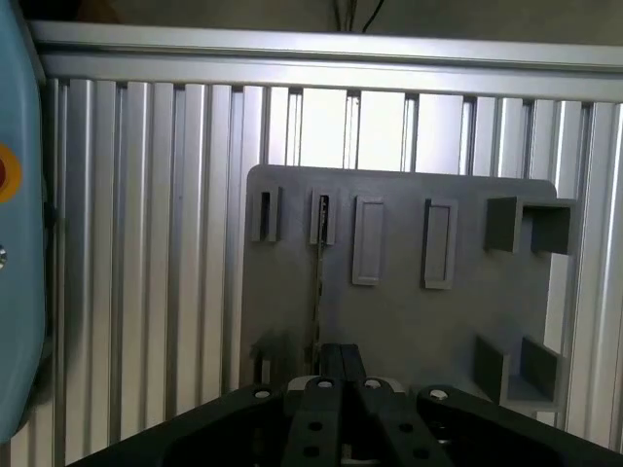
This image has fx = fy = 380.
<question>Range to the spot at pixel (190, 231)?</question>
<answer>About 266 millimeters.</answer>
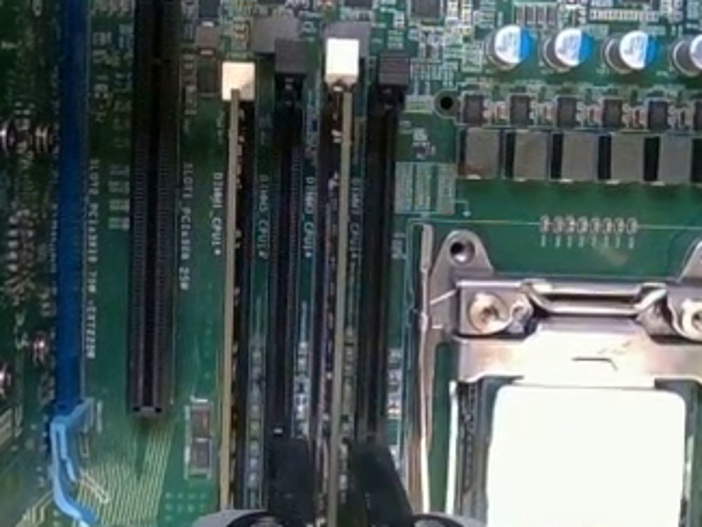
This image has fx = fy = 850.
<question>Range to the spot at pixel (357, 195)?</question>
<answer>About 186 millimeters.</answer>
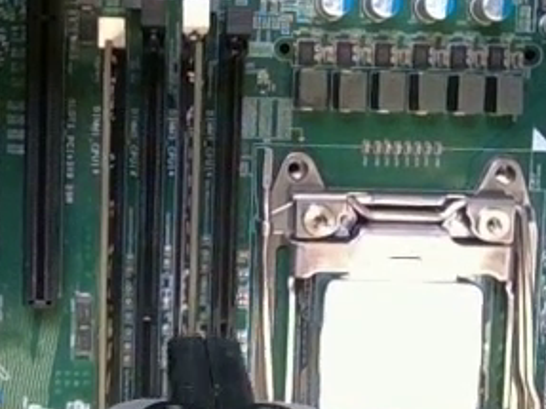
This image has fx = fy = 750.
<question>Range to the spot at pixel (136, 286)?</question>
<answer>About 200 millimeters.</answer>
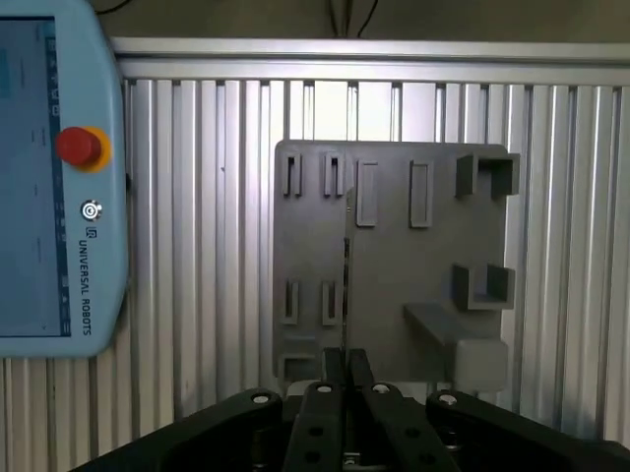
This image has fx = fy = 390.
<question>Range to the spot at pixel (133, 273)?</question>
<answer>About 355 millimeters.</answer>
